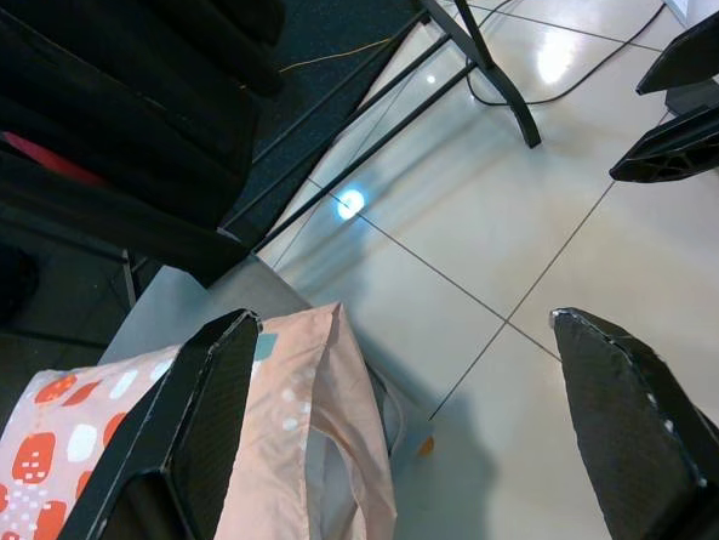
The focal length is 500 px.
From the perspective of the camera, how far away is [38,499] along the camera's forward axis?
1.734 ft

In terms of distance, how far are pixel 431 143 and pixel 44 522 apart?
35.09 inches

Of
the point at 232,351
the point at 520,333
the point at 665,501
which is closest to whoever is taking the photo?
the point at 665,501

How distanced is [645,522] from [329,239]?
3.381 ft

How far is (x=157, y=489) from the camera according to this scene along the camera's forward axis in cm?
6.8

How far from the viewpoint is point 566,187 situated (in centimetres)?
86.0

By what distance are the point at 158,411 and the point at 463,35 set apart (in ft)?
2.999

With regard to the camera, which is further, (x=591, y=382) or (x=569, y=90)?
(x=569, y=90)

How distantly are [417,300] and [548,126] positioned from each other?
0.406 meters

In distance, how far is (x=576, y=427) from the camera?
0.104 m

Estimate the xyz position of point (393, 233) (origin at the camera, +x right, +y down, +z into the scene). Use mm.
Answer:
(67, -74, 1010)

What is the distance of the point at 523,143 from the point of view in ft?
3.062

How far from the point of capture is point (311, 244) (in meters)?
1.113

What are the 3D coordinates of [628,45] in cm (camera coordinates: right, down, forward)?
(49.8, -41.7, 90.7)

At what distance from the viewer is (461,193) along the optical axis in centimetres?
96.4

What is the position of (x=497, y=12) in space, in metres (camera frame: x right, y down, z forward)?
(0.289, -0.540, 1.034)

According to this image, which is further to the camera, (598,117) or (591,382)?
(598,117)

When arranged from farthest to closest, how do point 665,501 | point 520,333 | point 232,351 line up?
point 520,333 > point 232,351 > point 665,501

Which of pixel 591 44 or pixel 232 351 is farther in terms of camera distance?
pixel 591 44

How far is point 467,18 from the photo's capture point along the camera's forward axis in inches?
30.48

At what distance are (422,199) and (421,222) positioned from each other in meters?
0.052

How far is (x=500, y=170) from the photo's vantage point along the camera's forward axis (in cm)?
93.8

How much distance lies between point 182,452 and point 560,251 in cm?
84.0
